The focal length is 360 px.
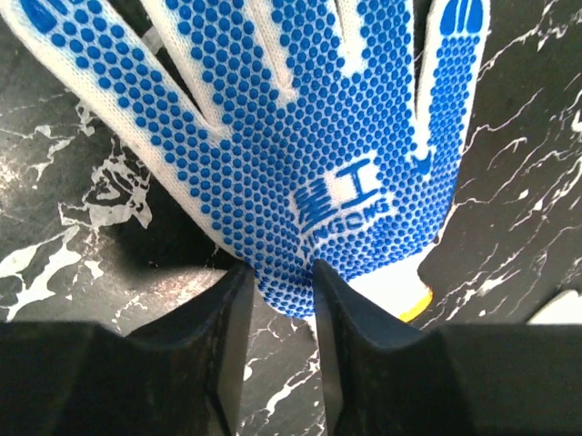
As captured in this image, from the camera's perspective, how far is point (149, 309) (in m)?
0.142

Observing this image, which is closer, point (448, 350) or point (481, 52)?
point (448, 350)

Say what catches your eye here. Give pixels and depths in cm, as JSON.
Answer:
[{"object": "blue glove", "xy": [300, 118], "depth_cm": 12.3}]

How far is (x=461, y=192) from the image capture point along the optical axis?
0.608ft

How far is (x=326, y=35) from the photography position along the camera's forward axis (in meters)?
0.114

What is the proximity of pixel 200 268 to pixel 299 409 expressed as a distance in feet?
0.407

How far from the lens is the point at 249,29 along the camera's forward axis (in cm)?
10.5

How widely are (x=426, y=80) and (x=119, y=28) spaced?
0.352ft

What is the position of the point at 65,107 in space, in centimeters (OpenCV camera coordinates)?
(-6.3, -3.3, 10.2)

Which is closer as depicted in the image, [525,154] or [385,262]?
[385,262]

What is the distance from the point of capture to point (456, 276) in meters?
0.217

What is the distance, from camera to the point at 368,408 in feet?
0.187

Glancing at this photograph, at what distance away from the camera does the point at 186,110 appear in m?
0.109

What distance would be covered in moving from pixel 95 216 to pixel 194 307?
54mm

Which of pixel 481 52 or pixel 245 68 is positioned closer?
pixel 245 68

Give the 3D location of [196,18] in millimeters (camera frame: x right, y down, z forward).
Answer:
(-25, -57, 100)

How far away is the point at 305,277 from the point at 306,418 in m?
0.122

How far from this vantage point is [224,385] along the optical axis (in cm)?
7.6
